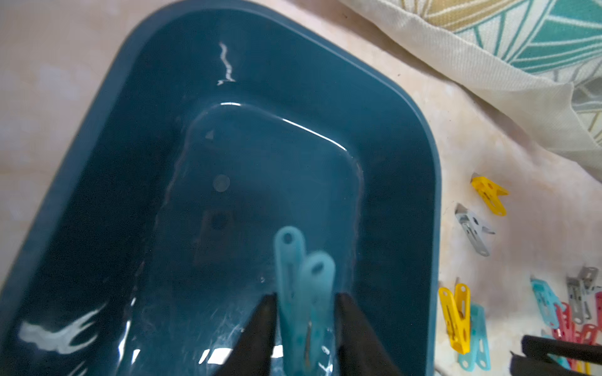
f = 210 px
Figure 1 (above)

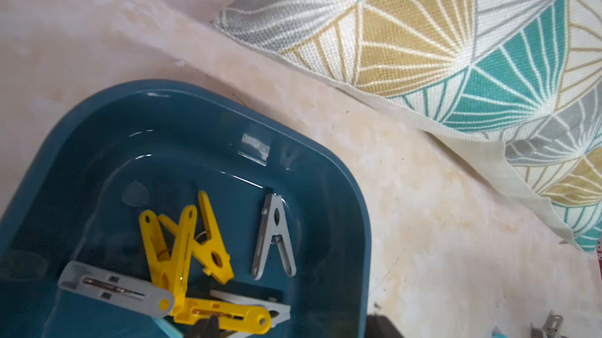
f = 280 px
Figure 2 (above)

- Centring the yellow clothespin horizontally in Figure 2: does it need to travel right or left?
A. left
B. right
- B. right
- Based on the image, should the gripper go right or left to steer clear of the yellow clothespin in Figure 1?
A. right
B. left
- B. left
